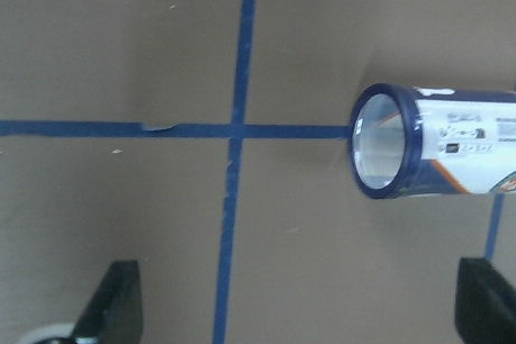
Check: the tennis ball bucket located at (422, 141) lies to the left of the end effector?
No
What forward advance puts the fingertips level with the tennis ball bucket in centimeters?
Approximately 16.8 cm
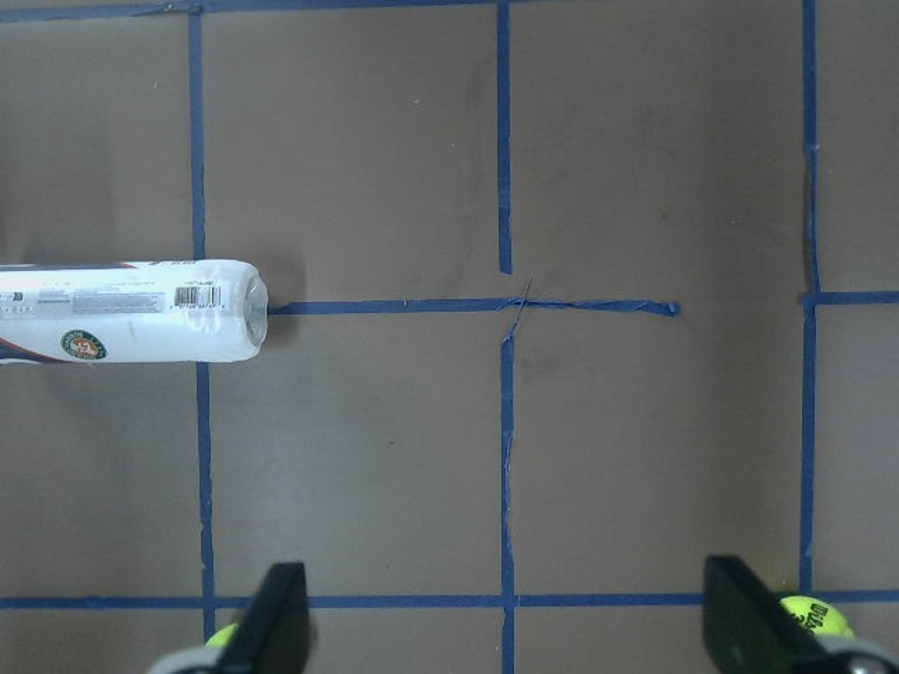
Check: the tennis ball located at (812, 614) lies to the left of the end effector?
No
What forward advance puts the fingertips level with the tennis ball located at (812, 614) in centimeters?
Approximately 31.2 cm
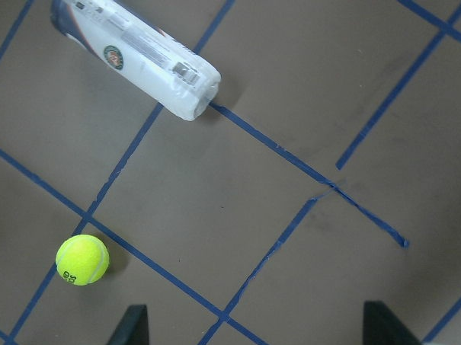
Check: the tennis ball lies to the left of the end effector?
Yes
What forward advance puts the fingertips level with the tennis ball in centimeters?
Approximately 29.4 cm
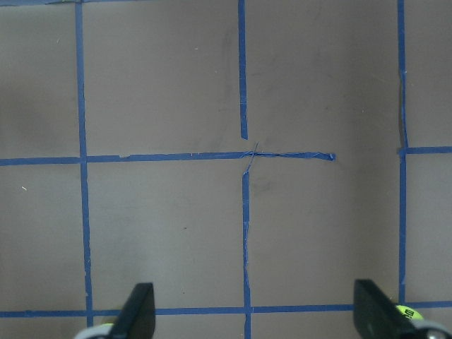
Check: the tennis ball lies to the left of the end effector?
No
What forward advance puts the fingertips level with the tennis ball in centimeters?
Approximately 30.5 cm
